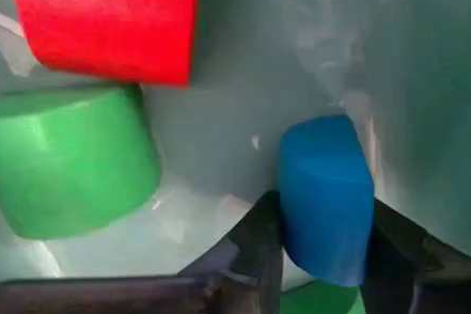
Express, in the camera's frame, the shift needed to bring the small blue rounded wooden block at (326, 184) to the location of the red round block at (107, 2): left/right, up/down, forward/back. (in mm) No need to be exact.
left by 44, up by 36, back by 10
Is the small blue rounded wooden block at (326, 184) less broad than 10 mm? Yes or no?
no
